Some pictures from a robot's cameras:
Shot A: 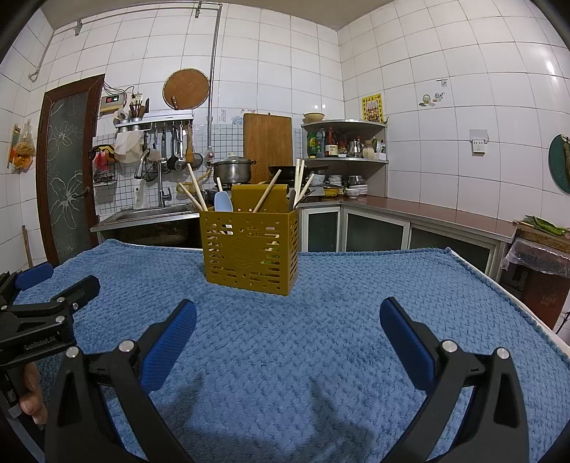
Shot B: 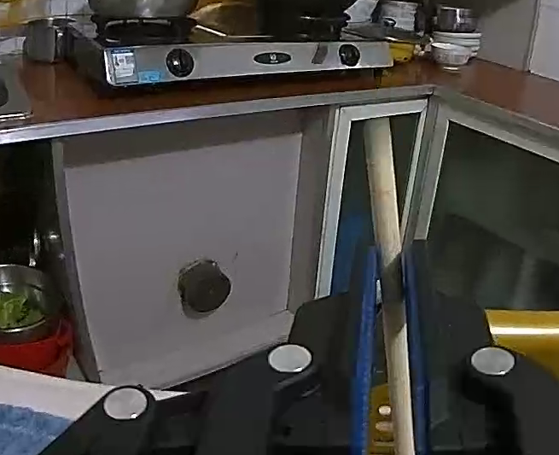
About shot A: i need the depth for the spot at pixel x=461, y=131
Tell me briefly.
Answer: About 1.05m from the camera.
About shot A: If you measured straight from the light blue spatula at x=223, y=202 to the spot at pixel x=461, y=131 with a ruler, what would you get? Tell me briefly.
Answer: Roughly 1.58m in a straight line.
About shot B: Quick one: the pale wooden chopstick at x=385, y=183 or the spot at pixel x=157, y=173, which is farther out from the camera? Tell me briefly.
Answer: The spot at pixel x=157, y=173 is further away.
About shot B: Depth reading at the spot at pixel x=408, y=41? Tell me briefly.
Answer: The spot at pixel x=408, y=41 sits about 1.41m away.
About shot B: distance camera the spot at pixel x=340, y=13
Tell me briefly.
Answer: 1.22m.
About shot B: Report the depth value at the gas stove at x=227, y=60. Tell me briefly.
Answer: About 0.98m from the camera.
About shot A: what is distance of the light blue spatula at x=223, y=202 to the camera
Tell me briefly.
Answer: 0.40m or so.
